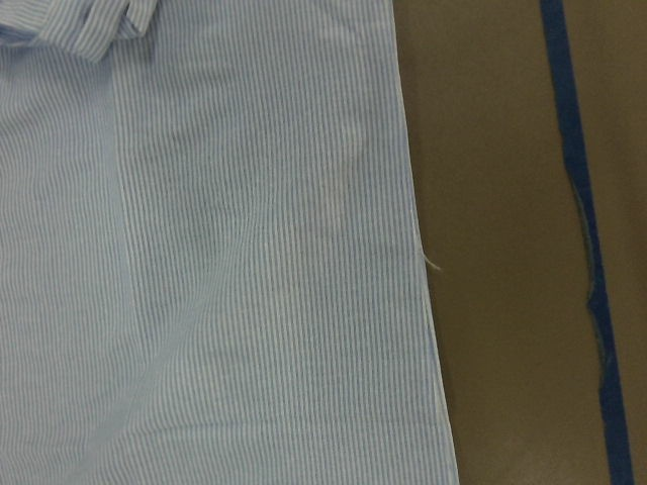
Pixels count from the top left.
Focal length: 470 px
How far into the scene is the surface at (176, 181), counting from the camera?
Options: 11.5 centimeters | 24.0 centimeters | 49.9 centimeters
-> 24.0 centimeters
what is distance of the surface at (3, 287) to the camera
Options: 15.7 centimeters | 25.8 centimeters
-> 25.8 centimeters
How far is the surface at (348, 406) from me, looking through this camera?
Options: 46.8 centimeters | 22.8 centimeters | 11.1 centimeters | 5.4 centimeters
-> 22.8 centimeters
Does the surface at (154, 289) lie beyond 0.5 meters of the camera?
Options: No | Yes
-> No
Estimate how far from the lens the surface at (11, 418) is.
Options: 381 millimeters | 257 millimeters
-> 257 millimeters
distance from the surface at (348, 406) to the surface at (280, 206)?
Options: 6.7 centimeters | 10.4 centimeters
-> 10.4 centimeters
